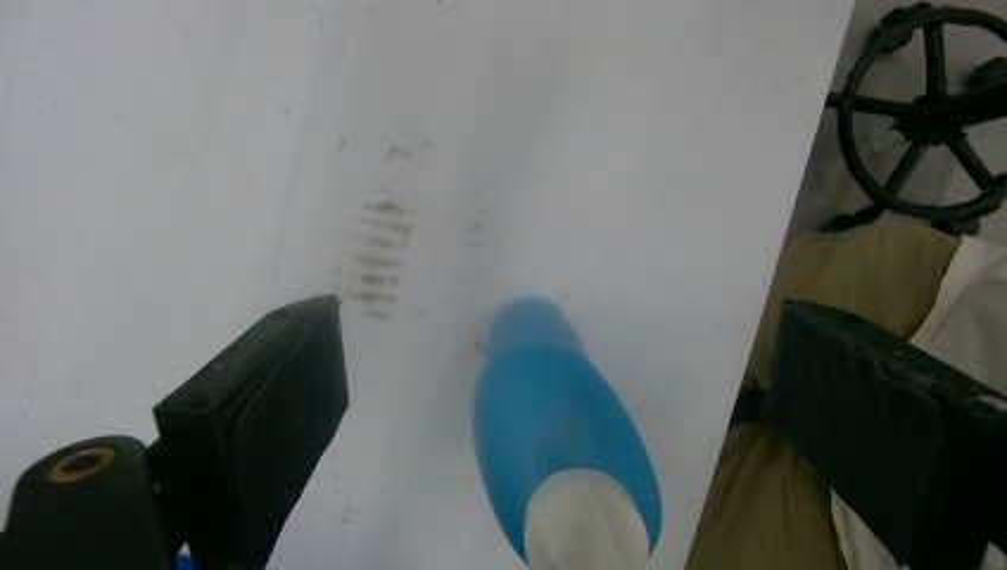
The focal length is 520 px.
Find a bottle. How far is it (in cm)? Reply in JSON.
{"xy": [564, 461], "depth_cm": 15.1}
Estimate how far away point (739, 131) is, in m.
0.31
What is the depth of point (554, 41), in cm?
30.6
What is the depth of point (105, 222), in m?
0.32
